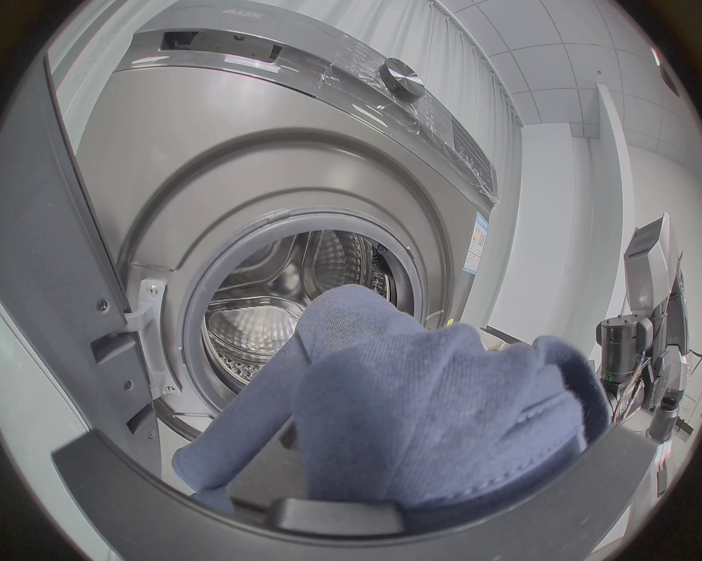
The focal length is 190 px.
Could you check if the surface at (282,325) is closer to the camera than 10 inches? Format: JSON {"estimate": false}
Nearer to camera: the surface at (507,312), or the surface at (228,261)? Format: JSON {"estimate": "surface at (228,261)"}
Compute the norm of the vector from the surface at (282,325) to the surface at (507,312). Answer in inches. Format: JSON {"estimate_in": 99.4}
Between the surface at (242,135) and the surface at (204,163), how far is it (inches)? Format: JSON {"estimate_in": 1.5}
